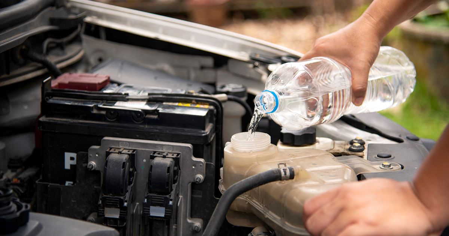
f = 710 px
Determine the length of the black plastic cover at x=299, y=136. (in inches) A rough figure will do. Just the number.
2

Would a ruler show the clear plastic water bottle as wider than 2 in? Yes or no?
Yes

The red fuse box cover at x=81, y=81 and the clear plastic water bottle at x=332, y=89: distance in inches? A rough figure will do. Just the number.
15

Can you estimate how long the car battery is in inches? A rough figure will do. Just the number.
9

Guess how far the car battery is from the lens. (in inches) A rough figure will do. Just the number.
39

